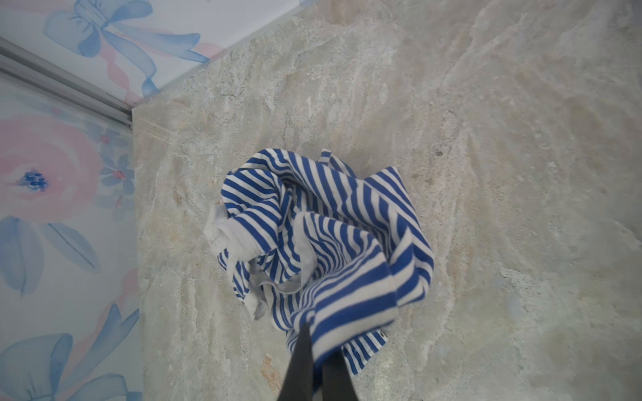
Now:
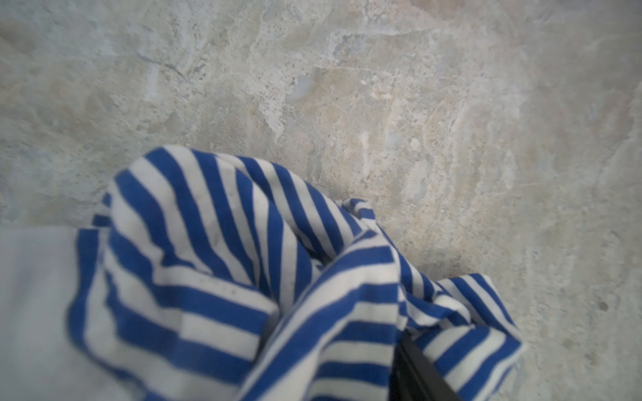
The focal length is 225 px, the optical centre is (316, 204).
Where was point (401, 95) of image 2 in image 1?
[326, 73]
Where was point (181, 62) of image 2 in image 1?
[235, 92]
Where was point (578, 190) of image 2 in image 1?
[428, 93]
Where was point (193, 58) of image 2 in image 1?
[239, 88]
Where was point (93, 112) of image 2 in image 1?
[209, 121]
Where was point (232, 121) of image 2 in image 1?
[255, 110]
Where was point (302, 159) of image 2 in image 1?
[282, 118]
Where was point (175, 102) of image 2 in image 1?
[235, 108]
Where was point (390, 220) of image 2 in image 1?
[321, 134]
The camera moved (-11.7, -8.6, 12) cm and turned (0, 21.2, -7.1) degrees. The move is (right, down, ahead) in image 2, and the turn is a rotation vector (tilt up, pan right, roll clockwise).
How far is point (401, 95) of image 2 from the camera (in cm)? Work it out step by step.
Match in image 1: (326, 73)
Lens distortion: small, but non-square pixels can throw off triangulation
Depth by eye ≈ 13.2 cm
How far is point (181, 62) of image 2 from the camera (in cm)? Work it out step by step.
Match in image 1: (235, 92)
Lens distortion: small, but non-square pixels can throw off triangulation
Depth by eye ≈ 12.8 cm
